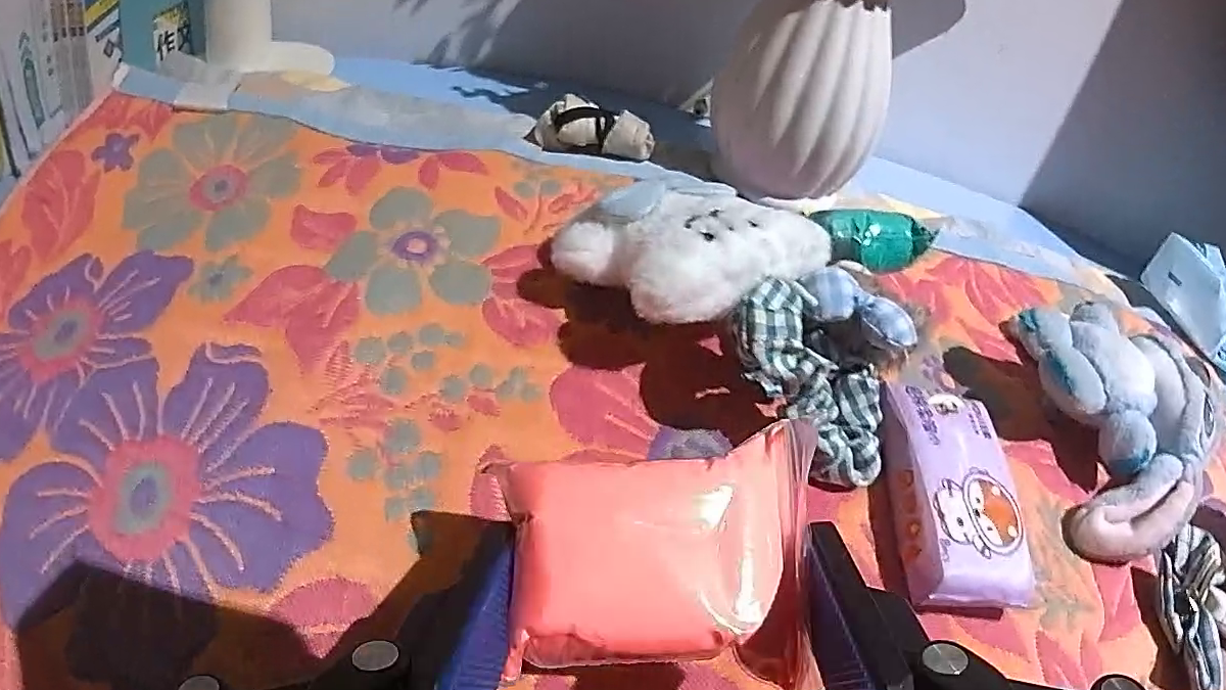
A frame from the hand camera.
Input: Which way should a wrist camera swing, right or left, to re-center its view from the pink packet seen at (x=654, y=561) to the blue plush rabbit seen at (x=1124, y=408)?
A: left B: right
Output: B
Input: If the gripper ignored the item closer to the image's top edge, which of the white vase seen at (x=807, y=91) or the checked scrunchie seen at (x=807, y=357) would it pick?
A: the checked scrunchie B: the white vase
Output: A
